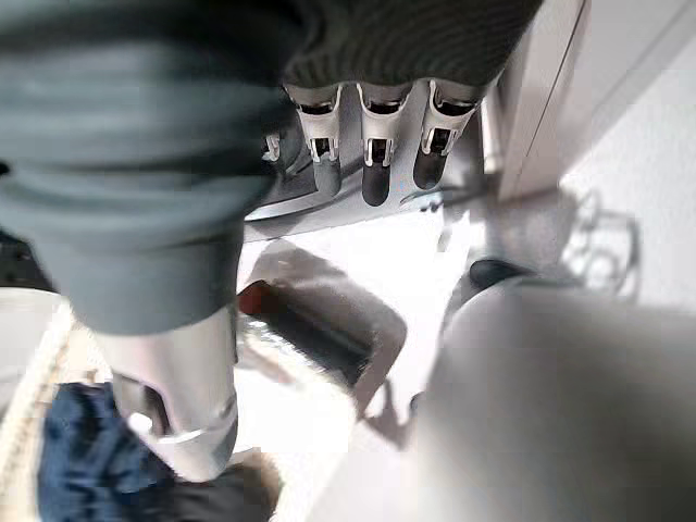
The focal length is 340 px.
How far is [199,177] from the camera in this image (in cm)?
5.4

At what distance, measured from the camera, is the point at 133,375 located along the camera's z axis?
0.225 feet

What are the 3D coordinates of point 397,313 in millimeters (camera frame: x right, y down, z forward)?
(130, 72, 679)

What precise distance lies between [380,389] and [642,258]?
19.52 inches

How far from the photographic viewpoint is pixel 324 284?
0.744 meters

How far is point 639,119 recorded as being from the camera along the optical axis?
0.562 metres

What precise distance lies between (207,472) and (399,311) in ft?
2.017

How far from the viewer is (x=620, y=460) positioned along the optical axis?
125mm

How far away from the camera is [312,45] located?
2.48 inches

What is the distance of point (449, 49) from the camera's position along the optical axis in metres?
0.074

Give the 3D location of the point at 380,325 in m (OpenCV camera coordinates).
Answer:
(0.098, 0.097, 0.692)

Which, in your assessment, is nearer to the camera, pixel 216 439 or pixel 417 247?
pixel 216 439

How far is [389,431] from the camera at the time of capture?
67.1 centimetres

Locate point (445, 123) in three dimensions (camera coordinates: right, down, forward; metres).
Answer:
(0.042, -0.057, 0.128)

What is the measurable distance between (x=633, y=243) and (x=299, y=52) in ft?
2.314

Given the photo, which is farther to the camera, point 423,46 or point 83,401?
point 83,401

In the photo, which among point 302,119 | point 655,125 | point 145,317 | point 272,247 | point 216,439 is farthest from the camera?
point 272,247

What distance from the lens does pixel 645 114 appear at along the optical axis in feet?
1.836

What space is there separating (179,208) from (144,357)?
0.032 m

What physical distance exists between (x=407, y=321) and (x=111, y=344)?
25.20 inches

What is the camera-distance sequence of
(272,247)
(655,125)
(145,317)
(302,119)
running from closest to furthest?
(145,317), (302,119), (655,125), (272,247)

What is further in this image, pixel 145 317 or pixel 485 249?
pixel 485 249

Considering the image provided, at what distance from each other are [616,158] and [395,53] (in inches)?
27.45
